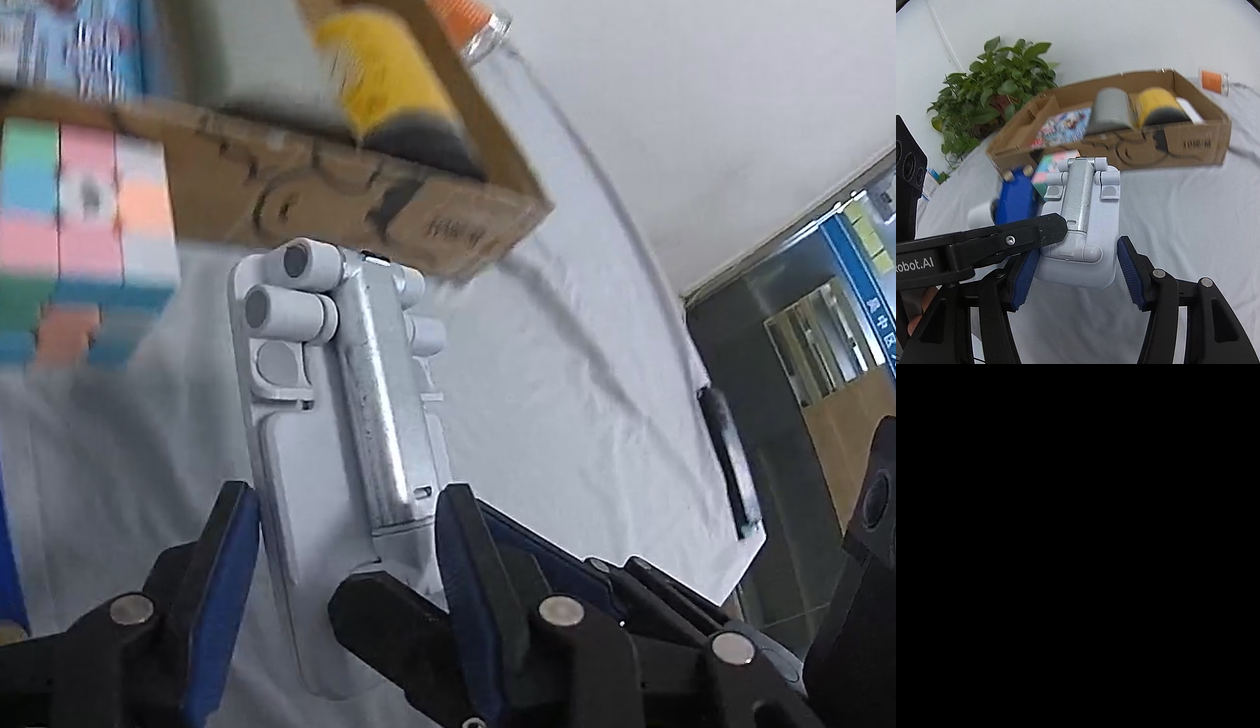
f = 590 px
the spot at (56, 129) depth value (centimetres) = 18.2
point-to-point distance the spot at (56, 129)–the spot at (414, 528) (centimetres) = 20.2
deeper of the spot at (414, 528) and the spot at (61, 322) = spot at (61, 322)
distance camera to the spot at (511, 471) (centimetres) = 40.3
